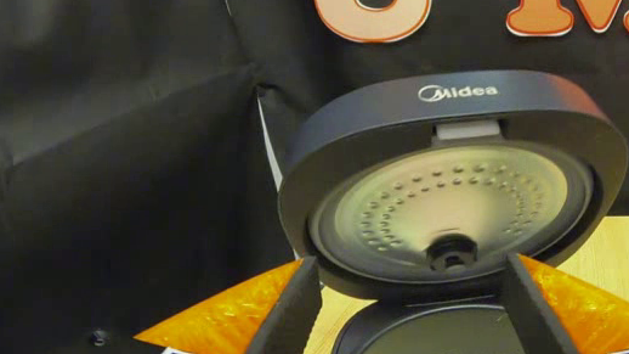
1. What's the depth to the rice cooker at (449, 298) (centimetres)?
The camera is 35.7cm from the rice cooker at (449, 298).
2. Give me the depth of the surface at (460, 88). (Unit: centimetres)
18.3cm, roughly.
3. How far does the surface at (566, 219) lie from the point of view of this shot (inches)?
Its depth is about 10.3in.
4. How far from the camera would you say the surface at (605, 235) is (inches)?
22.7in or so.
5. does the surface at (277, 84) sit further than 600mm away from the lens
Yes
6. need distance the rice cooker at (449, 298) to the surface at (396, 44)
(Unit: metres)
Around 0.607m.
